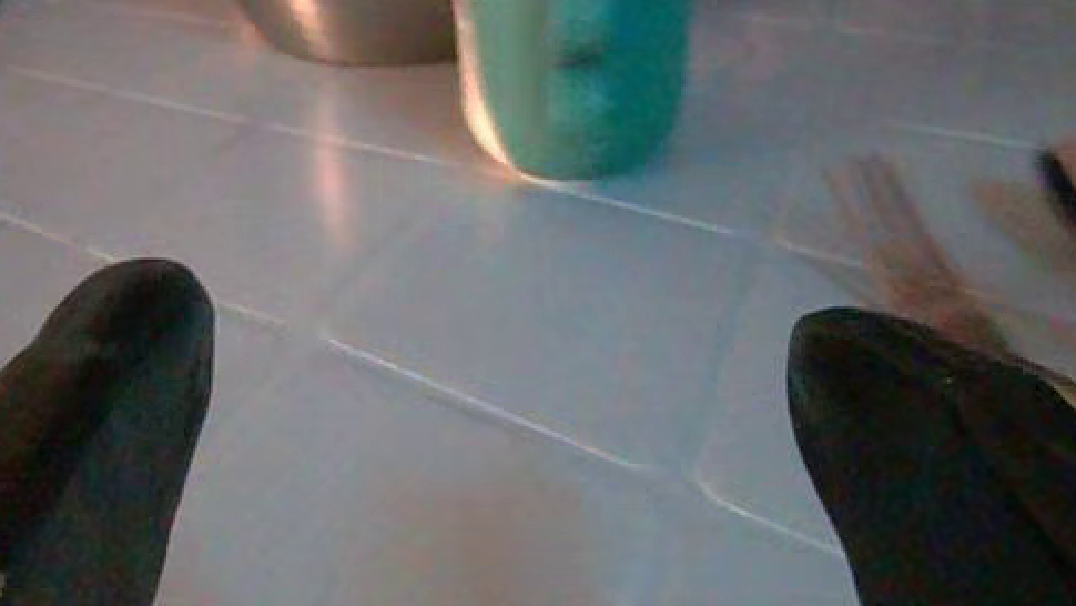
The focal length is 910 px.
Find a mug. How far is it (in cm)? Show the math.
Position in the image: (580, 14)
Endpoints: (455, 23), (691, 23)
Span in the image = 691 - 455 = 236 px
Physical span ≈ 7.3 cm
Depth = focal length · physical span / span in the image = 910 · 7.3 / 236 = 28.1 cm
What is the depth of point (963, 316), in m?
0.23
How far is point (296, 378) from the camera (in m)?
0.23
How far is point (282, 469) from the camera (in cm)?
20.7
